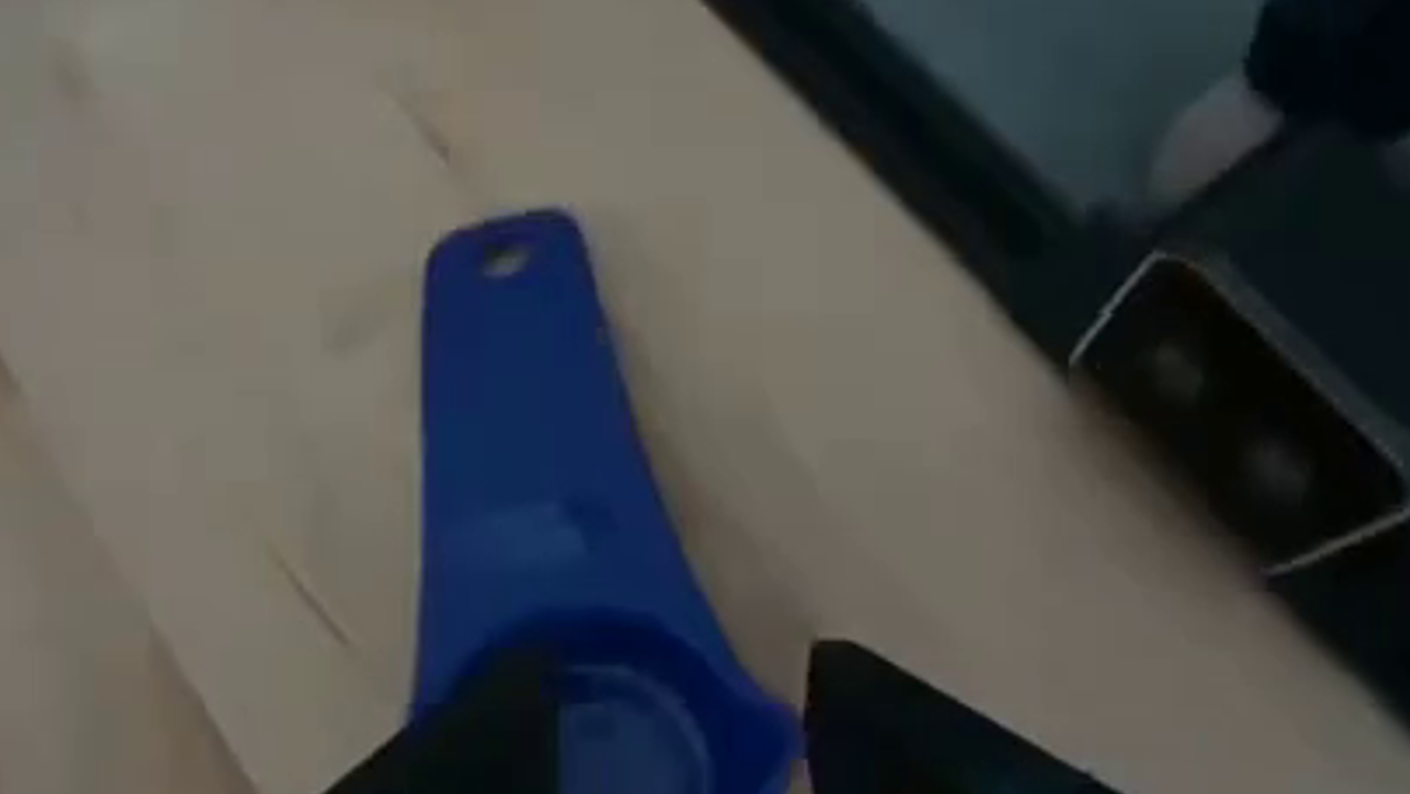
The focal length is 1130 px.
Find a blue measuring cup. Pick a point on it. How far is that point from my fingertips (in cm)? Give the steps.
Where the fingertips would meet: pixel (708, 703), depth: about 11.0 cm
Blue measuring cup: pixel (593, 781), depth: about 17.0 cm
Forward = object depth - fingertip depth = 17.0 - 11.0 = 6.0 cm
Right of the fingertips: about -1.2 cm
Down from the fingertips: about 2.2 cm
Total distance = sqrt(forward^2 + right^2 + down^2) = sqrt(6.0^2 + (-1.2)^2 + 2.2^2) = 6.5 cm
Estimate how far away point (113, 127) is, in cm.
23.1
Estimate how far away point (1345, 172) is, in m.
0.130
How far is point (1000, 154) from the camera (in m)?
0.193
